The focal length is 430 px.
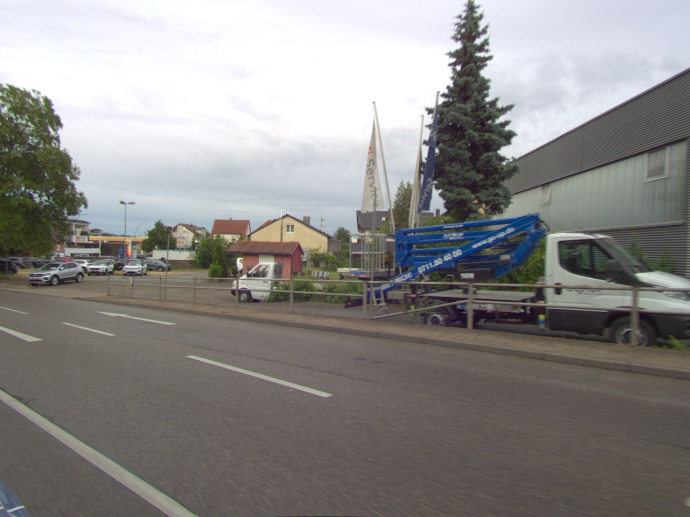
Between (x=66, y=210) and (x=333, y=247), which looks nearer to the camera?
(x=66, y=210)

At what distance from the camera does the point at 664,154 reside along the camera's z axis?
14093 millimetres

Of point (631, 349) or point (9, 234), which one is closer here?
point (631, 349)

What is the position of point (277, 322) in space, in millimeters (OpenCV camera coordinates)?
(-1637, 1487, 10230)

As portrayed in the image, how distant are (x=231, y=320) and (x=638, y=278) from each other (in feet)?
29.0

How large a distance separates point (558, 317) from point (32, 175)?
39.4 m

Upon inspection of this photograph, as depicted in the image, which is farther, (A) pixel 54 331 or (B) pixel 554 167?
(B) pixel 554 167

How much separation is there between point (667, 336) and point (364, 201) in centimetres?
1151

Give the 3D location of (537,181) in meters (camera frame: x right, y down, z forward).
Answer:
(9.81, -3.83, 22.55)

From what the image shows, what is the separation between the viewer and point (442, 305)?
29.0ft

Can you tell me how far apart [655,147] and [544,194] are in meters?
7.81

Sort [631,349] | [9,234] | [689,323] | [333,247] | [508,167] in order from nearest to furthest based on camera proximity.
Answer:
[631,349], [689,323], [508,167], [9,234], [333,247]

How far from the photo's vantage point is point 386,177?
17.1m

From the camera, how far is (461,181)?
16664 mm

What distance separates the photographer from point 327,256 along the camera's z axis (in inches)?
2418

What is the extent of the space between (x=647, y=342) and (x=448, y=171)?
10.1 meters

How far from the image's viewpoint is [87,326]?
399 inches

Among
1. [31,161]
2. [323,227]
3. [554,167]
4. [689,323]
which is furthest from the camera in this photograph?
[323,227]

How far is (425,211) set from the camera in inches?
650

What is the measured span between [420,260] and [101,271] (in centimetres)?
4258

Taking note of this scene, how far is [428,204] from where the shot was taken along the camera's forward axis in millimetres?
16447

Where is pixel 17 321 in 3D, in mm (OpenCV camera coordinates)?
(-8841, 1645, 11162)

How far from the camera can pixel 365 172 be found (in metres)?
17.3
